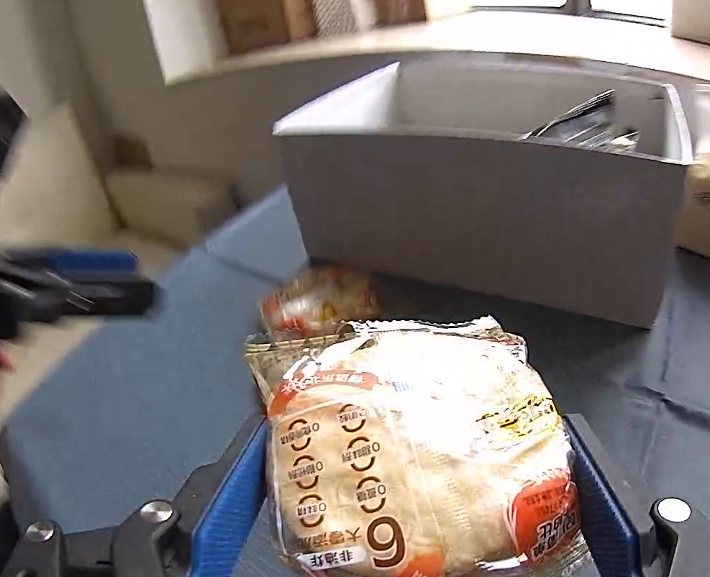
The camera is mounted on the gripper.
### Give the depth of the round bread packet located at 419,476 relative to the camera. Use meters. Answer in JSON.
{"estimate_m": 0.087}

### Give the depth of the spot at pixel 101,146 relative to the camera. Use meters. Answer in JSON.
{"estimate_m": 1.201}

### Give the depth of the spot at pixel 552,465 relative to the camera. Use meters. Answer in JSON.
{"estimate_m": 0.085}

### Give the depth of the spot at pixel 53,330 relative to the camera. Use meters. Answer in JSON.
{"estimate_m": 0.884}

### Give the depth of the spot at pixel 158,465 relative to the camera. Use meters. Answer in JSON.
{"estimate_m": 0.250}

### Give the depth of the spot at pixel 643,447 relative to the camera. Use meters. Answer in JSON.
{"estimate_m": 0.186}

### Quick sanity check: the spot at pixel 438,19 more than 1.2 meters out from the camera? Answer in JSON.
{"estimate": false}

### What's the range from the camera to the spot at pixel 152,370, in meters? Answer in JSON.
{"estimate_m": 0.322}

